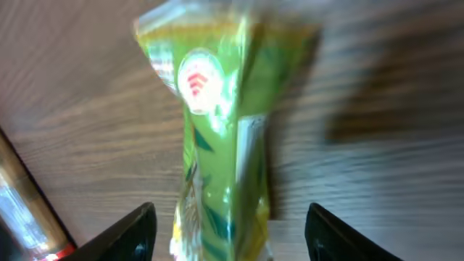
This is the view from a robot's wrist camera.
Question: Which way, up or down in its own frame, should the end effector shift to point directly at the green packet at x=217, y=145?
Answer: up

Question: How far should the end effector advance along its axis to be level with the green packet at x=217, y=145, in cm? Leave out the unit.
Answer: 1.0

